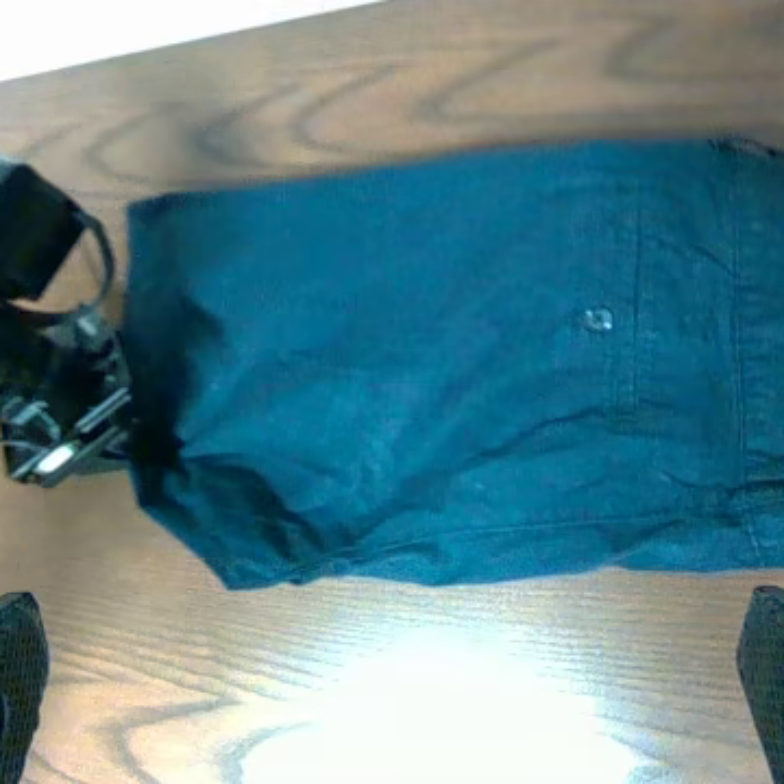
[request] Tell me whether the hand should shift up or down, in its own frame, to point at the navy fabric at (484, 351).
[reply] Move down.
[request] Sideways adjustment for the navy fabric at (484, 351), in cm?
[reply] Maybe 5.9 centimetres right.
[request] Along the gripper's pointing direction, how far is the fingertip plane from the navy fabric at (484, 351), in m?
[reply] Approximately 0.346 metres.
